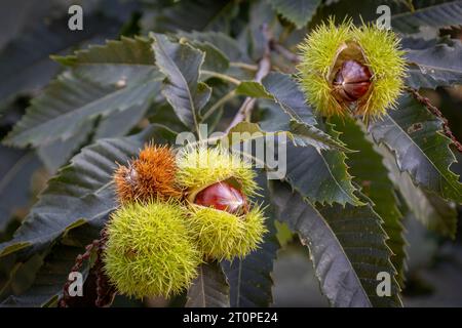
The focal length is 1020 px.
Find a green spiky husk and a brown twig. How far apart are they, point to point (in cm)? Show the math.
Green spiky husk: pixel (371, 56), depth ≈ 60.1 cm
Brown twig: pixel (258, 78), depth ≈ 73.8 cm
Offset across the image ≈ 6.3 cm
Depth offset = 73.8 - 60.1 = 13.7 cm
Straight-line distance = √(offset across the image² + depth offset²) = √(6.3² + 13.7²) = 15.1 cm
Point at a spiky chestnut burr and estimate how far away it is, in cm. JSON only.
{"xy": [221, 202], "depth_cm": 57.5}
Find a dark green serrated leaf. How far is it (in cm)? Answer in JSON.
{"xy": [376, 188], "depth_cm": 70.9}
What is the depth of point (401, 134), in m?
0.646
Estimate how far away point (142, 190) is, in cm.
57.6
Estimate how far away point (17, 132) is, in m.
0.810
